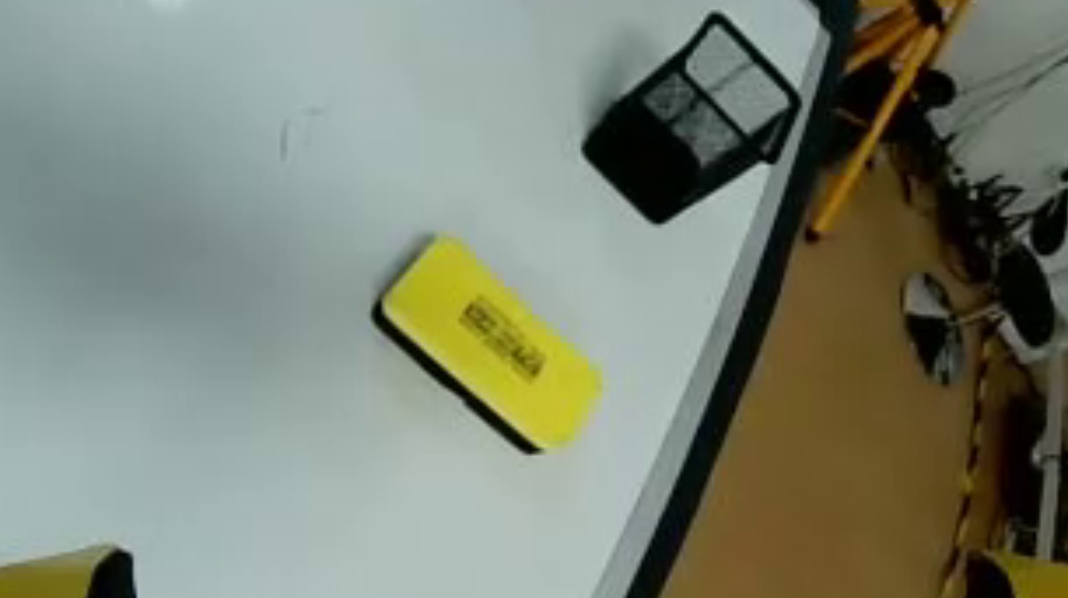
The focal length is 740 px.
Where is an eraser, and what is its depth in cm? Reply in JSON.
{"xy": [488, 340], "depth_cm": 33.6}
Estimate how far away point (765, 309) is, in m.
0.490
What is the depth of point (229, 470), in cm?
27.5
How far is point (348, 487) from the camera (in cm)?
30.0
